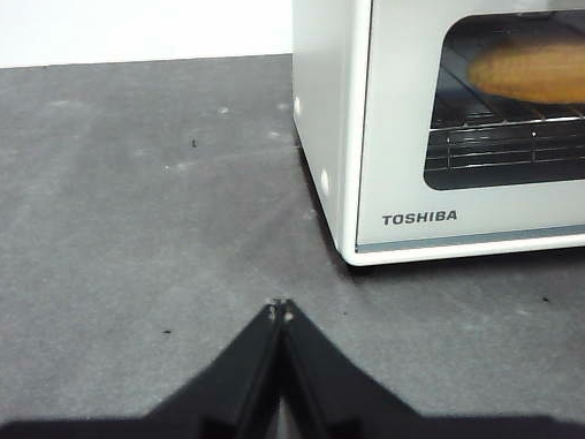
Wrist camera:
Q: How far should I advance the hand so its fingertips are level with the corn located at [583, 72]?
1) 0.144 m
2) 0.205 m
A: 1
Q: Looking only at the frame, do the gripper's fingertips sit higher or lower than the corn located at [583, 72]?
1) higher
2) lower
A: 2
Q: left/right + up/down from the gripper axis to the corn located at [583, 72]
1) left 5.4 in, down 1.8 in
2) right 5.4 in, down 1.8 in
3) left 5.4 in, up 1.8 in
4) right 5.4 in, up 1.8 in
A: 4
